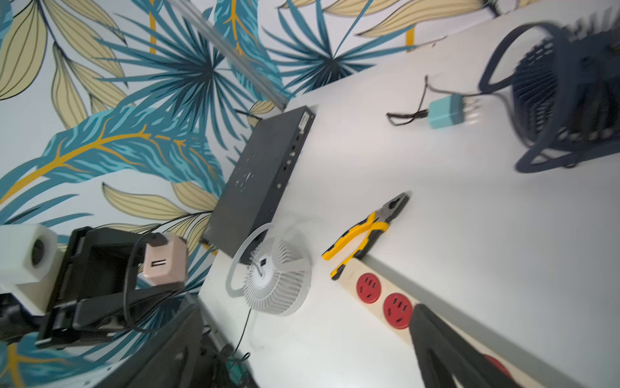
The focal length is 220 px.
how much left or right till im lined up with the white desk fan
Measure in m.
About 0.051 m to the left, I think.
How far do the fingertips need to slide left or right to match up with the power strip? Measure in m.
0.101 m to the right.
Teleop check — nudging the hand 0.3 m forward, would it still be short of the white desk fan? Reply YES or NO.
NO
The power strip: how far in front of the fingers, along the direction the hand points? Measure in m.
Around 0.131 m to go.
